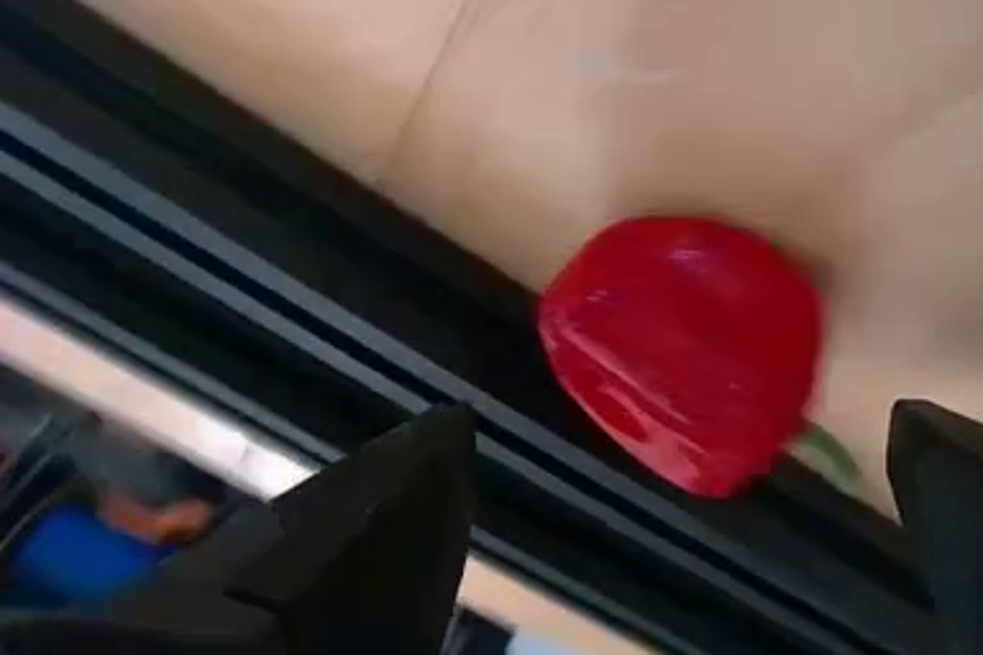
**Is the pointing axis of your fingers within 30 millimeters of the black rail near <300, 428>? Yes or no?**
No

